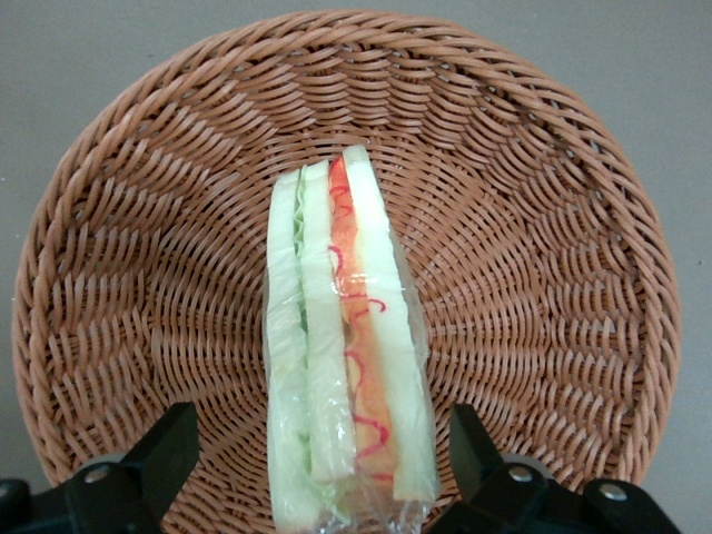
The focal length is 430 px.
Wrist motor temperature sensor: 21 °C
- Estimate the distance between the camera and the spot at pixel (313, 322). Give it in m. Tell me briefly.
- I'd estimate 0.144 m.
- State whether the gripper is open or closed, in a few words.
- The gripper is open.
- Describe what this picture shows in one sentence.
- A plastic-wrapped sandwich with white bread, a green leafy layer and an orange-red filling lies in a round brown wicker basket on a grey surface, with two black gripper fingers at the bottom of the view.
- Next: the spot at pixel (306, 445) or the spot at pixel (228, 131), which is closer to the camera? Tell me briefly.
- Looks like the spot at pixel (306, 445).
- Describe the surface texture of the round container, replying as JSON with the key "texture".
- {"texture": "woven wicker"}
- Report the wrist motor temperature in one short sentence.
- The wrist motor temperature is 21 °C.
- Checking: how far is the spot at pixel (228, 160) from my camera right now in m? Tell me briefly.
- Approximately 0.215 m.
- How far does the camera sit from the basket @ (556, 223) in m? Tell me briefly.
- Its depth is about 0.211 m.
